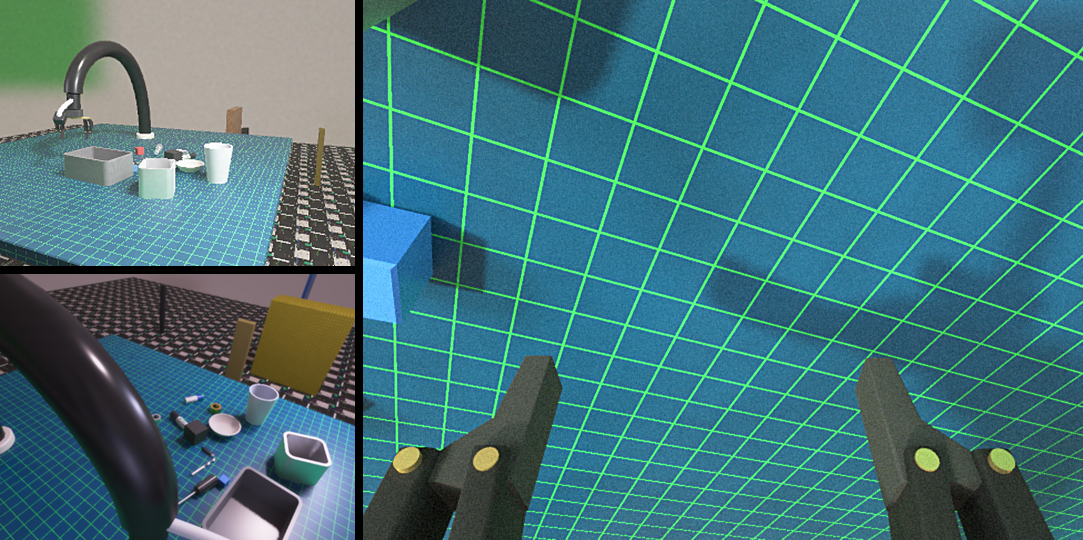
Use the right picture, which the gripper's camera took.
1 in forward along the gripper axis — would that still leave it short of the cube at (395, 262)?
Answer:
Yes.
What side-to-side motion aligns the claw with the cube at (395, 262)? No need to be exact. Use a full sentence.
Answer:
In the left-right direction, the cube at (395, 262) is displaced from the claw by 10 cm to the left.
